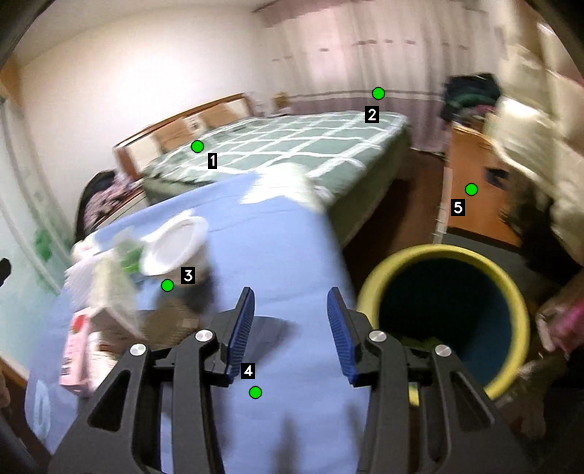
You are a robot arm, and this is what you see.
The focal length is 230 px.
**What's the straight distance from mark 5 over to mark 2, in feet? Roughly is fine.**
8

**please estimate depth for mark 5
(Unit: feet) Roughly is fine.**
2

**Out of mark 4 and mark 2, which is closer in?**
mark 4

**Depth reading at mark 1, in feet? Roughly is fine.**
7

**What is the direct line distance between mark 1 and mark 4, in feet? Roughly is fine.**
8

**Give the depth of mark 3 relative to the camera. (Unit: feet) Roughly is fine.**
1

